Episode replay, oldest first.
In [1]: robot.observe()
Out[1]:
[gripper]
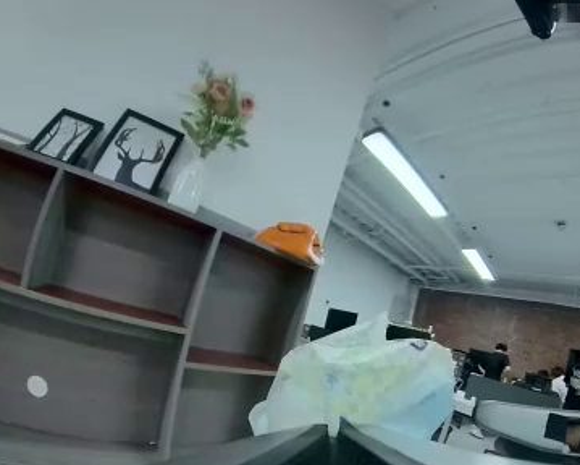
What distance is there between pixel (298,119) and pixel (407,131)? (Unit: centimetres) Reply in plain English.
Measured point to point, pixel (298,119) and pixel (407,131) are 180 centimetres apart.

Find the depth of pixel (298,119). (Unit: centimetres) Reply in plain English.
The z-distance from the camera to pixel (298,119) is 80 centimetres.

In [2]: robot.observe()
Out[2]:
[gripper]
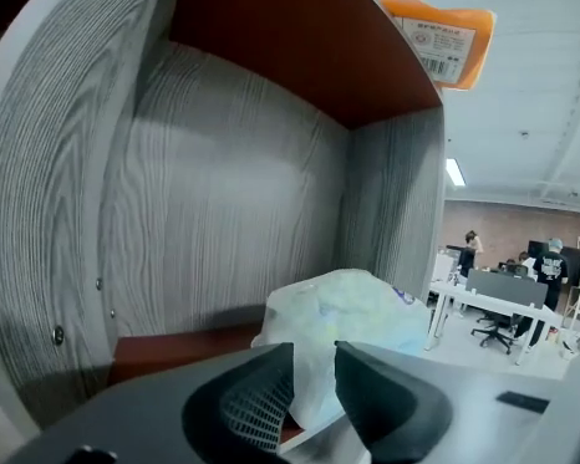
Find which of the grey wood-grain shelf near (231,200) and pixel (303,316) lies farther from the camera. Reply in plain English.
Comparing how far the grey wood-grain shelf near (231,200) and pixel (303,316) are from the camera, the farther is the grey wood-grain shelf near (231,200).

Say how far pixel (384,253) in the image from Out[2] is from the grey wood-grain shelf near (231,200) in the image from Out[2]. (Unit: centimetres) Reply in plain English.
A string stretched from pixel (384,253) in the image from Out[2] to the grey wood-grain shelf near (231,200) in the image from Out[2] would measure 17 centimetres.

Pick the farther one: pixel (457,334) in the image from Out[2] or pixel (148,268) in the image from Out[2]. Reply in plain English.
Ranking pixel (457,334) in the image from Out[2] and pixel (148,268) in the image from Out[2] by depth, the farther comes out as pixel (457,334) in the image from Out[2].

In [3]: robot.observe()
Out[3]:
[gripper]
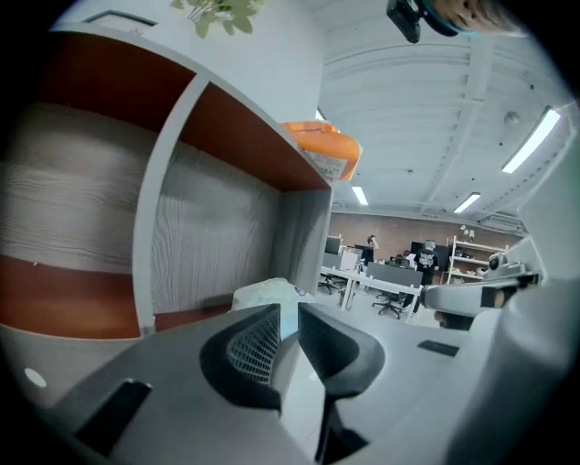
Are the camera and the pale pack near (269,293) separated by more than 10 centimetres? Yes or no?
yes

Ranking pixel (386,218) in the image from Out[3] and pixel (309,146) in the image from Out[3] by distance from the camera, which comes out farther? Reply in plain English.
In terms of distance to the camera, between pixel (386,218) in the image from Out[3] and pixel (309,146) in the image from Out[3] the larger belongs to pixel (386,218) in the image from Out[3].

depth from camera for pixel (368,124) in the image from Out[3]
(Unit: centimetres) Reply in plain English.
Pixel (368,124) in the image from Out[3] is at a depth of 155 centimetres.

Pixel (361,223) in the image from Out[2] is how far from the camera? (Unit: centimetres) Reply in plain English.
The camera sees pixel (361,223) in the image from Out[2] at a depth of 22 centimetres.

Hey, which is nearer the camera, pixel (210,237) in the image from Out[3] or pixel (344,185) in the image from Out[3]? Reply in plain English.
Pixel (210,237) in the image from Out[3] and pixel (344,185) in the image from Out[3] differ in depth, and the closer of them is pixel (210,237) in the image from Out[3].

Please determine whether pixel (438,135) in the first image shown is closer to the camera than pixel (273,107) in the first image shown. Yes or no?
no

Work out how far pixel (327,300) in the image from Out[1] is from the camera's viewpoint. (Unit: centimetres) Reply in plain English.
The scene depth at pixel (327,300) in the image from Out[1] is 414 centimetres.

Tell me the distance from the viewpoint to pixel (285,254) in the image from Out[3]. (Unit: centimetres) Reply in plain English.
From the lens, pixel (285,254) in the image from Out[3] is about 31 centimetres away.

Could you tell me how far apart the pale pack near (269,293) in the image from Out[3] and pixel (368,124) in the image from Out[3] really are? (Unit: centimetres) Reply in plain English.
Between the pale pack near (269,293) in the image from Out[3] and pixel (368,124) in the image from Out[3], the distance is 246 centimetres.

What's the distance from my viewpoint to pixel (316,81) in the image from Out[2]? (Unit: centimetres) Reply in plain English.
The camera's distance to pixel (316,81) in the image from Out[2] comes out to 16 centimetres.

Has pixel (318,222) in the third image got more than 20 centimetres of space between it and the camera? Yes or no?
yes

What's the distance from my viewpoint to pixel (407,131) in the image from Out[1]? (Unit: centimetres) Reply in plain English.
Pixel (407,131) in the image from Out[1] has a depth from the camera of 214 centimetres.

